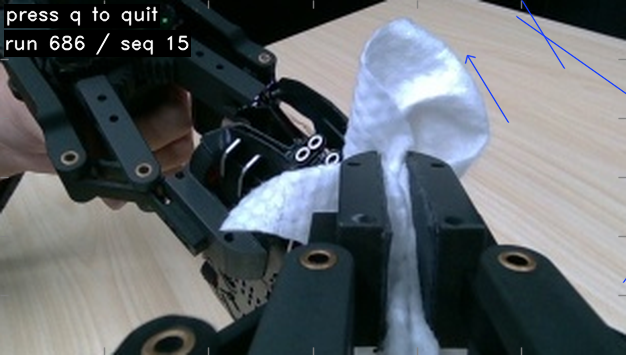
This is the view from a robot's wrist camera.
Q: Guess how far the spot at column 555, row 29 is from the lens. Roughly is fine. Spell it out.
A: Four hundred seventy-seven millimetres.
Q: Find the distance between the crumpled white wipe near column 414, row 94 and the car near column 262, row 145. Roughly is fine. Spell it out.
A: Fifty-three millimetres.
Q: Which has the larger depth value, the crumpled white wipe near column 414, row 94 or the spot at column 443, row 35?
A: The spot at column 443, row 35.
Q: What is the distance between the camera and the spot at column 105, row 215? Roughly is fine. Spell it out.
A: Three hundred forty-six millimetres.
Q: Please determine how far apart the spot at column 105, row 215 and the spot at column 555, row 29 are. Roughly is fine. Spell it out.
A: Four hundred ninety-two millimetres.
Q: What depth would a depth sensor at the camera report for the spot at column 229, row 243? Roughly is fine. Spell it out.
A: One hundred forty millimetres.
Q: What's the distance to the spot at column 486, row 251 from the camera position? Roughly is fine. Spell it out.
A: Sixty-nine millimetres.
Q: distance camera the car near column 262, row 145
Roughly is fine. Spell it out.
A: One hundred fifty-one millimetres.
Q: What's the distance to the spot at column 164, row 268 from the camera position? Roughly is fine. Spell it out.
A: Two hundred ninety-eight millimetres.
